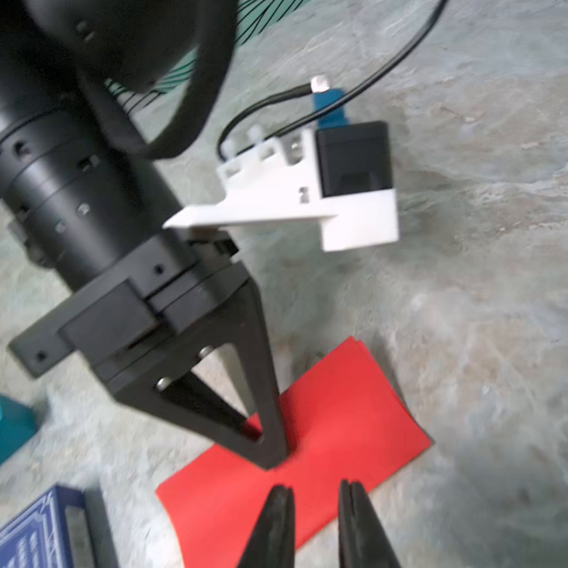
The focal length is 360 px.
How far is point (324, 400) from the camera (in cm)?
18.3
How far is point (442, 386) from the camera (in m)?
0.176
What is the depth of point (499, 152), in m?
0.249
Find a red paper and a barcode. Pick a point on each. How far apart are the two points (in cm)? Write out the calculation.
Red paper: pixel (355, 436), depth ≈ 17.2 cm
Barcode: pixel (82, 562), depth ≈ 17.3 cm
Gap in the image plane ≈ 14.2 cm
Depth gap = 17.3 − 17.2 = 0.1 cm
Distance = √(gap in the image plane² + depth gap²) = √(14.2² + 0.1²) = 14.2 cm
